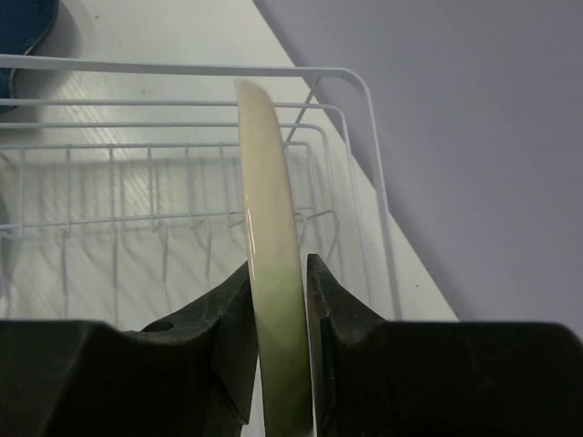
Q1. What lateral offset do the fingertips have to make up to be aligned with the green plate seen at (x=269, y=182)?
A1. Left: 0.004 meters.

